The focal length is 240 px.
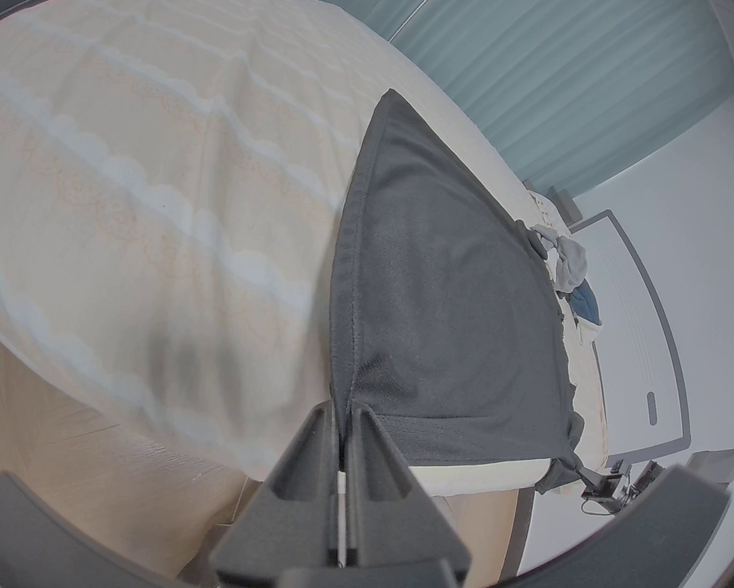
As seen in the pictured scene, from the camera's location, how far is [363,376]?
0.123 meters

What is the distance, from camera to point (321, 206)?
14.4 centimetres

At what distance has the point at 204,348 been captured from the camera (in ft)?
0.263

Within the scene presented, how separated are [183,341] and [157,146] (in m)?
0.101

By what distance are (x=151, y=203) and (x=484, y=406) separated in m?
0.280

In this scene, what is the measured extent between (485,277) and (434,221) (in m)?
0.093

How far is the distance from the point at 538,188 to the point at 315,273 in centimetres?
218.8

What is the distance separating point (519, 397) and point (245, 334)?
30.6cm

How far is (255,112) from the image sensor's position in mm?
133

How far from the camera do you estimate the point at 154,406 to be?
2.63 inches

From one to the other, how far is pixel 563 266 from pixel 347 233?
0.732m

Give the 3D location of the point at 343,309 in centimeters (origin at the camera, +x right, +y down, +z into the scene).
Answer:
(-1.2, 0.8, 12.3)

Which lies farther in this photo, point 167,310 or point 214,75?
point 214,75

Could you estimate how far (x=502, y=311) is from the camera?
271 millimetres

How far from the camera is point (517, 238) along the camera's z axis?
1.377 feet

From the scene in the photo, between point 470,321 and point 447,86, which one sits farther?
point 447,86

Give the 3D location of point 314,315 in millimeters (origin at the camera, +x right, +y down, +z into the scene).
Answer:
(-25, 11, 117)

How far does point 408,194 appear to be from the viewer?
0.705 feet

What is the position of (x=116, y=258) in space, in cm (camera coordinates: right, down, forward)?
(-9.7, -1.3, 6.4)

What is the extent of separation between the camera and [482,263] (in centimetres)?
26.7

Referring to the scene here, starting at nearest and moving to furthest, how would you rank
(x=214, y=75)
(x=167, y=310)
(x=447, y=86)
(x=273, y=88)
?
(x=167, y=310) < (x=214, y=75) < (x=273, y=88) < (x=447, y=86)

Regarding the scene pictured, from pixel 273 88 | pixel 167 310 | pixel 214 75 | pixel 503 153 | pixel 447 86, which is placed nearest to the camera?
pixel 167 310

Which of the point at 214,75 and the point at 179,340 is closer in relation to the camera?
the point at 179,340
